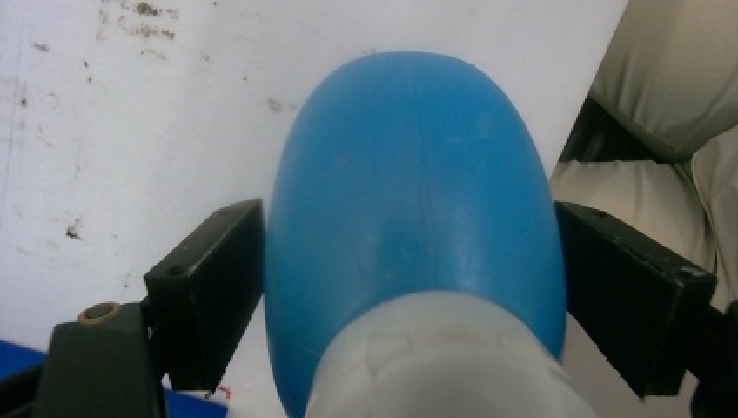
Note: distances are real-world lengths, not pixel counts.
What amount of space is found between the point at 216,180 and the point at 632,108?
39.2cm

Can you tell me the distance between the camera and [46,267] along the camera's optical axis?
0.744ft

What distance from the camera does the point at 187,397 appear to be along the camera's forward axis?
0.245m

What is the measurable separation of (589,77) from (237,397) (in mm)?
290

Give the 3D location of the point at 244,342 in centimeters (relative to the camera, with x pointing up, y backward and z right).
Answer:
(-8.5, -24.0, -8.0)

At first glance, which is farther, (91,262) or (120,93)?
(91,262)

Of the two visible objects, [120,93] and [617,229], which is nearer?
[617,229]

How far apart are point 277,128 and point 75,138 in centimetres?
11.3

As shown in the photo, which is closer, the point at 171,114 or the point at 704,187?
the point at 171,114

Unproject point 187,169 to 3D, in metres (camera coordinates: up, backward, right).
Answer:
(0.023, -0.214, -0.104)

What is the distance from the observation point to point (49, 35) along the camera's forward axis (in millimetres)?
197

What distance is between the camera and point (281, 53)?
201mm

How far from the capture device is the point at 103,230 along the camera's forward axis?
0.729ft

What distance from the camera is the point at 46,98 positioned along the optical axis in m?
0.204

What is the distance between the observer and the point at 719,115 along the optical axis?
33.9 centimetres

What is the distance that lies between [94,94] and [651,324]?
25.7cm

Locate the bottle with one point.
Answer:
(409, 199)

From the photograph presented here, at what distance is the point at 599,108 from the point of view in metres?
0.437
